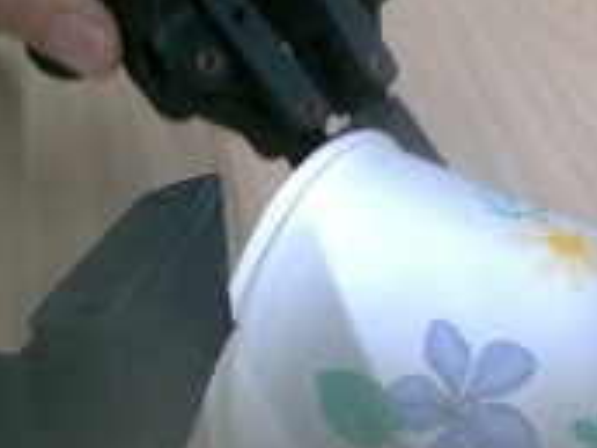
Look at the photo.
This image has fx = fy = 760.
(1) Quick one: depth of the point at (268, 67) (millimetres)? No need to be exact.
Solution: About 155 mm.
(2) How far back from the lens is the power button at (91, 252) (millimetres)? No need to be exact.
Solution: There isn't a power button in this view.
(3) Point to a flowered paper cup.
Solution: (477, 373)
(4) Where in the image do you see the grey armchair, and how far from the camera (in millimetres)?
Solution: I can't tell, because I don't see any grey armchair.
(5) Which object has the greater depth, the point at (1, 262) or the point at (140, 251)?
Solution: The point at (1, 262) sits farther back.
